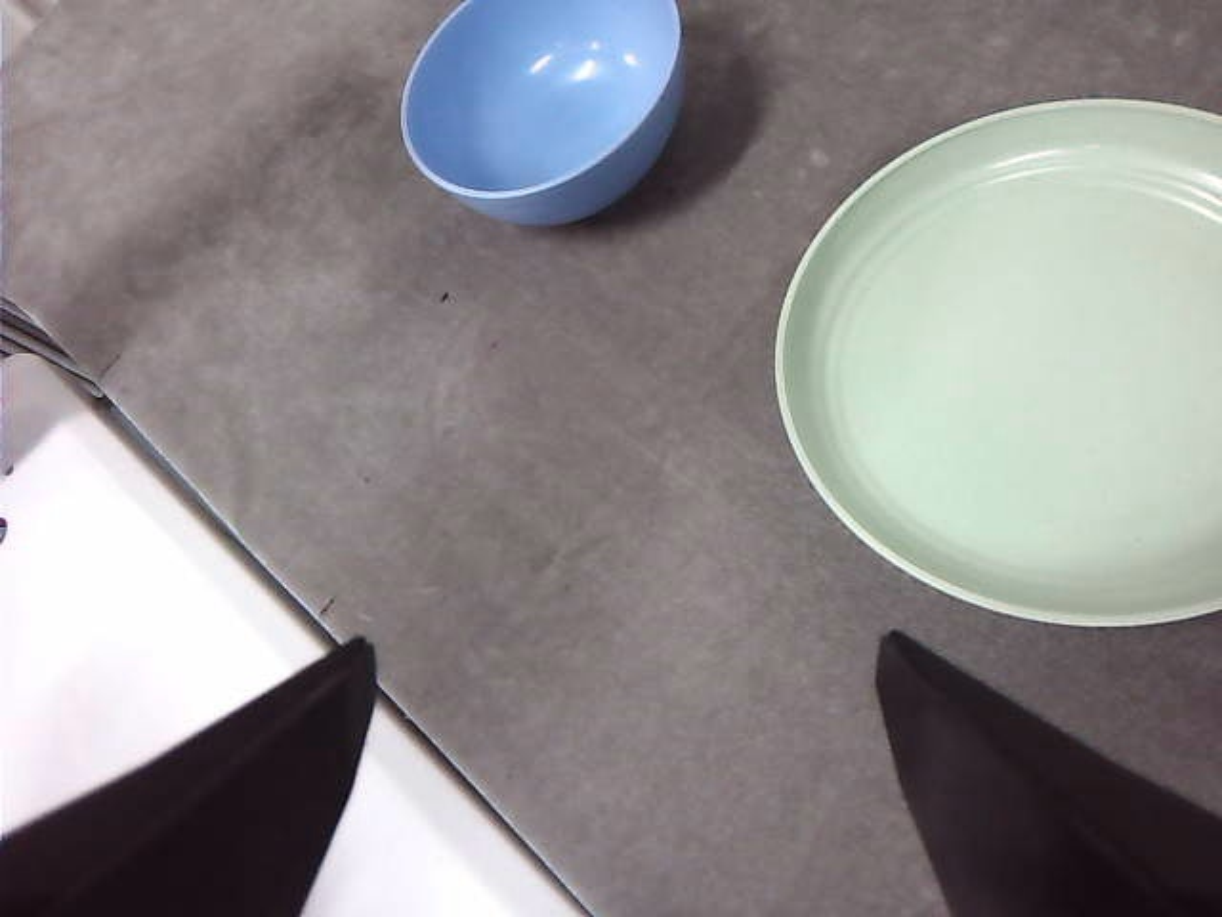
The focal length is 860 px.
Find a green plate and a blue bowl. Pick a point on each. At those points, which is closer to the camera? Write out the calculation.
Green plate: pixel (999, 342), depth ≈ 32.7 cm
Blue bowl: pixel (541, 104), depth ≈ 45.0 cm
Depths: 32.7 < 45.0
Closer to the camera: green plate
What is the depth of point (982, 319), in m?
0.332
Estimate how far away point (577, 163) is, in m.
0.430
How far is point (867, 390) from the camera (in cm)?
33.7
